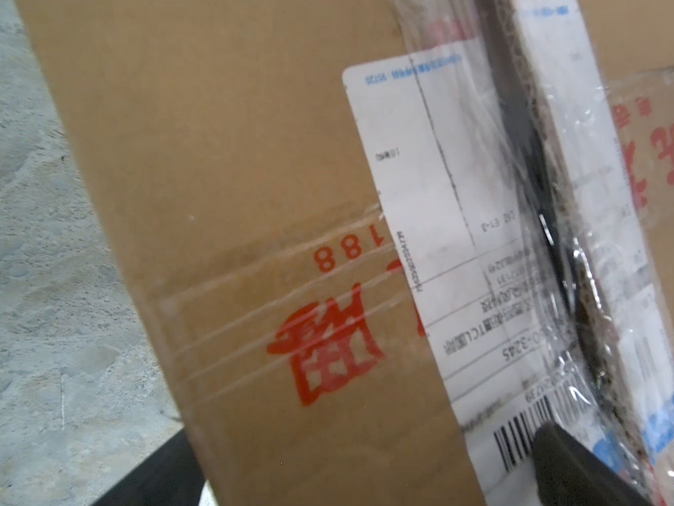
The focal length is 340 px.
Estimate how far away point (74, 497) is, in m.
0.159
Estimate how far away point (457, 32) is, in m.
0.090
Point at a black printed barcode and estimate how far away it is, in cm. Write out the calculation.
Location: (513, 435)
Edges: (500, 452), (551, 414)
Span in the image = √((551 - 500)² + (452 - 414)²) = 64 px
Real span ≈ 1.7 cm
Distance = focal length × real span / span in the image = 340 × 1.7 / 64 = 9.0 cm
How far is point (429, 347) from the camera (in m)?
0.080
